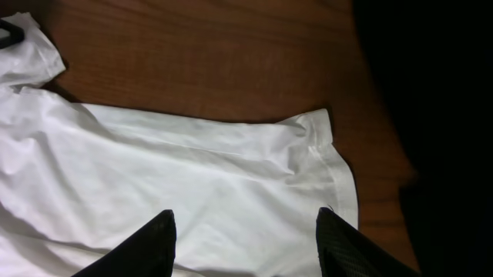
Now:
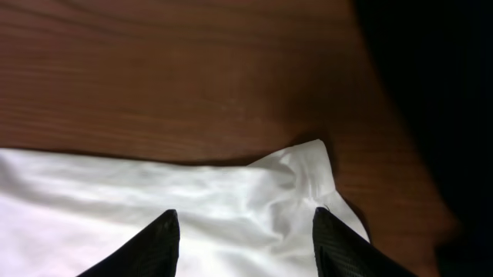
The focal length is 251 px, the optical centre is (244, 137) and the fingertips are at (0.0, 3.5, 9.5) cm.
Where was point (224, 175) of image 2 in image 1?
[256, 128]
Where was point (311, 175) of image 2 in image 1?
[317, 131]
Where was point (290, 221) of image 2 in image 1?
[300, 165]
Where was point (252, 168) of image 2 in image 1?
[276, 124]
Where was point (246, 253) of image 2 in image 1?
[267, 184]
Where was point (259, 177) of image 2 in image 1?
[280, 130]
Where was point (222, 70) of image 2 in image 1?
[257, 58]
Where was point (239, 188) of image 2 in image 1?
[266, 139]
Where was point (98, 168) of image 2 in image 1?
[163, 120]
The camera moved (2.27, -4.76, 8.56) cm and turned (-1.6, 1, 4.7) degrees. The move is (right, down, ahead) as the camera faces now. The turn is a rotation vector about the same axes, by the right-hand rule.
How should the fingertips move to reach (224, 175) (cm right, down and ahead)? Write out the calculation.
Same point in image 1: (256, 128)
Lens distortion: small
Corrected for the turn = (256, 128) rotated by (1.6, -1, -4.7) degrees = (251, 120)
Disparity in y = 120 - 175 = -55 px
Pixels from centre = 120 - 137 = -17 px
Depth = (focal length * move down - pixels from centre * move ahead) / disparity = (251 * (-4.76) - (-17) * 8.56) / (-55) = (-1194.76 - (-145.52)) / (-55) = -1049.24 / (-55) = 19.1 cm
Right of the camera = (x - centre x) * depth / focal length = (224 - 244) * 19.1 / 251 = -1.5 cm
Down from the camera = (y - centre y) * depth / focal length = (175 - 137) * 19.1 / 251 = 2.9 cm
From the fingertips = (right, down, depth) - fingertips = (-1.5, 2.9, 19.1) - (0.0, 3.5, 9.5) = (-1.5, -0.6, 9.6) cm
Between the fingers? no
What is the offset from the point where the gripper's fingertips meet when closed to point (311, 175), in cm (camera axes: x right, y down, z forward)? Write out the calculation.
Same point in image 1: (317, 131)
Lens distortion: small
Corrected for the turn = (317, 131) rotated by (1.6, -1, -4.7) degrees = (311, 118)
Disparity in y = 118 - 175 = -57 px
Pixels from centre = 118 - 137 = -19 px
Depth = (focal length * move down - pixels from centre * move ahead) / disparity = (251 * (-4.76) - (-19) * 8.56) / (-57) = (-1194.76 - (-162.64)) / (-57) = -1032.12 / (-57) = 18.1 cm
Right of the camera = (x - centre x) * depth / focal length = (311 - 244) * 18.1 / 251 = 4.8 cm
Down from the camera = (y - centre y) * depth / focal length = (175 - 137) * 18.1 / 251 = 2.7 cm
From the fingertips = (right, down, depth) - fingertips = (4.8, 2.7, 18.1) - (0.0, 3.5, 9.5) = (4.8, -0.8, 8.6) cm
Between the fingers? no
